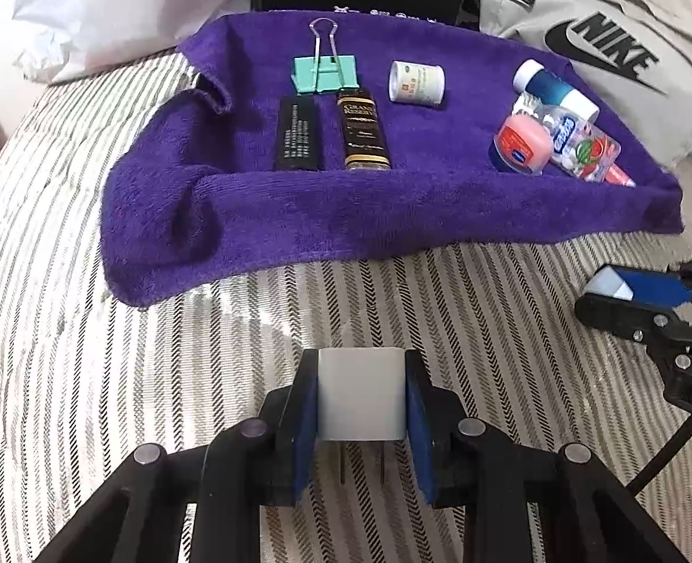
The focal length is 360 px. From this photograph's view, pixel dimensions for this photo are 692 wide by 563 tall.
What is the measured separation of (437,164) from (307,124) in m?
0.075

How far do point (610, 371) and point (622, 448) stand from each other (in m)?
0.040

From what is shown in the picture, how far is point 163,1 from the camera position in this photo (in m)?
0.185

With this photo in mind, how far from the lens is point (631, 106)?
246mm

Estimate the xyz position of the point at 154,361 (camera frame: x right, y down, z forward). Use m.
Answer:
(-0.074, 0.031, 0.121)

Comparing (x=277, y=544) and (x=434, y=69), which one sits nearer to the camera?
(x=277, y=544)

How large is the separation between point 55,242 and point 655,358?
0.939ft

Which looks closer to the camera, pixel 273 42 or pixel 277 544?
pixel 277 544

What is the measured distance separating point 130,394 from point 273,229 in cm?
8.6

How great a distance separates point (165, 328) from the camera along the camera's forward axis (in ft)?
0.422

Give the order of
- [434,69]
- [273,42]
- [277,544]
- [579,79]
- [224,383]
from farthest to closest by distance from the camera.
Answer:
[579,79] > [273,42] > [434,69] > [224,383] > [277,544]

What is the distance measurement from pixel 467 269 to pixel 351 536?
123 mm

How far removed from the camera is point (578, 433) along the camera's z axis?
0.122m

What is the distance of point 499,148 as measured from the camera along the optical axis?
7.29 inches

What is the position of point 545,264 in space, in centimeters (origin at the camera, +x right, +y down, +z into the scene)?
(10.5, -0.9, 16.7)

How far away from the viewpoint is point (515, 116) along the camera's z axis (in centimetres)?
17.2

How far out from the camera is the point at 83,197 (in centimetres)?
15.7

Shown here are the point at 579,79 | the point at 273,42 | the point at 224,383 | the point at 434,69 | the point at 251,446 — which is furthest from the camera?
the point at 579,79

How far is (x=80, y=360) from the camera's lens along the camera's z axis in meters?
0.115

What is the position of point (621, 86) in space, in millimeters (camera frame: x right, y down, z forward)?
(279, -197, 239)

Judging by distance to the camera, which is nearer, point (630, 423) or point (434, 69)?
point (630, 423)

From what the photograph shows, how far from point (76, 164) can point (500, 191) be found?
0.241 m

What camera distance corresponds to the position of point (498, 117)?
0.227 metres
